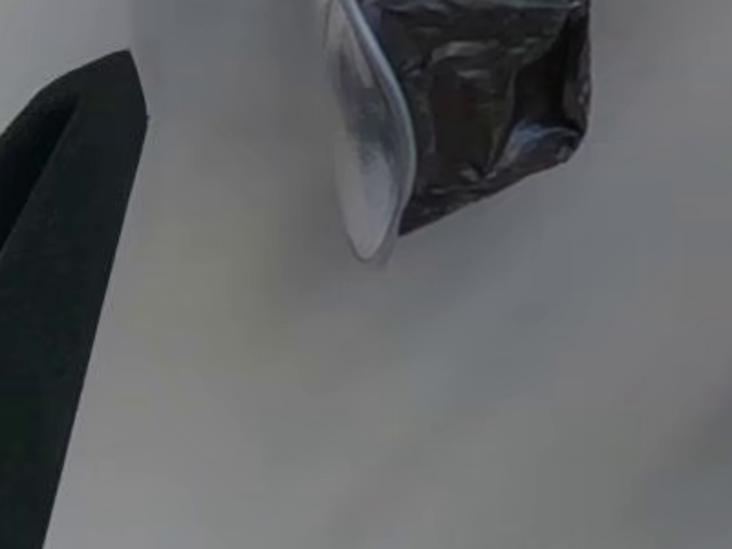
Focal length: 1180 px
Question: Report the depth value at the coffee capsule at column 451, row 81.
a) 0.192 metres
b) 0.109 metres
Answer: b) 0.109 metres

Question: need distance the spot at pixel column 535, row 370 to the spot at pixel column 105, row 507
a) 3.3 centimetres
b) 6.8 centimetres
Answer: b) 6.8 centimetres

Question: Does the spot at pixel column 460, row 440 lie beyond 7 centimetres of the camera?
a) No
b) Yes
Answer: b) Yes

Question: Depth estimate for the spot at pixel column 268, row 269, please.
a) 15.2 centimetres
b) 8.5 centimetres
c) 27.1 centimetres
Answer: a) 15.2 centimetres

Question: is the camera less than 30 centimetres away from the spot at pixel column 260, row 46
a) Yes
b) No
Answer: a) Yes

